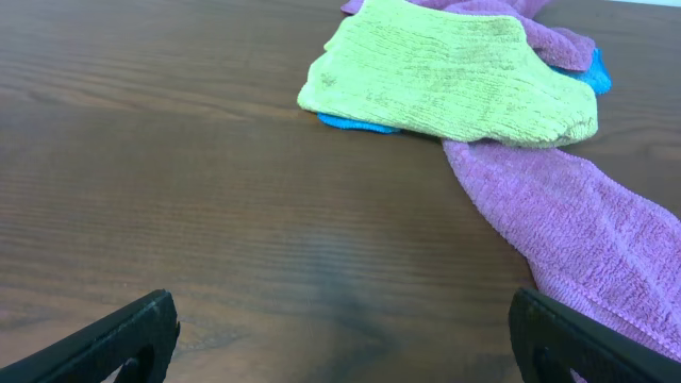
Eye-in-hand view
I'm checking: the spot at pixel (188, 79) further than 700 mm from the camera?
No.
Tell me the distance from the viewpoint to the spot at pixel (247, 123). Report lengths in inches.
12 in.
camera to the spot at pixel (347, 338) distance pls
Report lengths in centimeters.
20 cm.
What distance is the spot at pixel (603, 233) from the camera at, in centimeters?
22 cm.
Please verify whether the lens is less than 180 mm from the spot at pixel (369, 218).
No.
